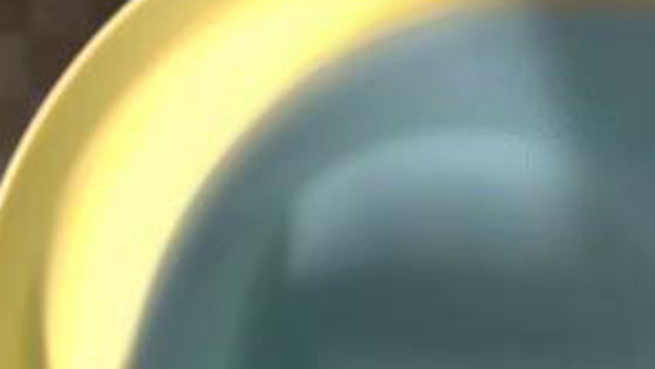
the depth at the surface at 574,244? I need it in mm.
154 millimetres
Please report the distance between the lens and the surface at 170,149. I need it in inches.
5.5 inches
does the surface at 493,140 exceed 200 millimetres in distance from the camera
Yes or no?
No
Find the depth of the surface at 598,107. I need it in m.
0.153 metres
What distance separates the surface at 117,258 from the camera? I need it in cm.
13.8 centimetres
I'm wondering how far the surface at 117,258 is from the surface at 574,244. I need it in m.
0.086 metres
